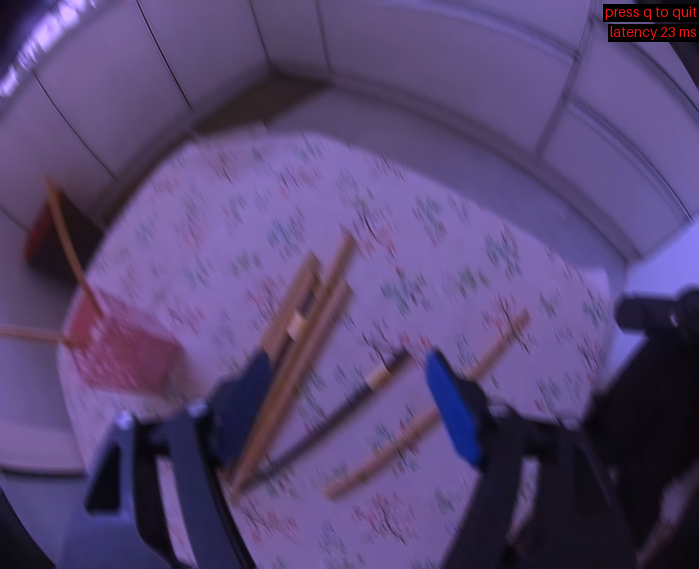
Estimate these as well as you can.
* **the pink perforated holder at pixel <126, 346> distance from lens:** 6 inches.
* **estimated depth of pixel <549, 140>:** 17 inches.
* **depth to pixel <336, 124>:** 29 inches.
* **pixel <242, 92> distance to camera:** 36 inches.
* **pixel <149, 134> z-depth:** 27 inches.
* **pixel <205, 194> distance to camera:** 12 inches.
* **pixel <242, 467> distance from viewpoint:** 7 inches.
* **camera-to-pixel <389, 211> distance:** 10 inches.
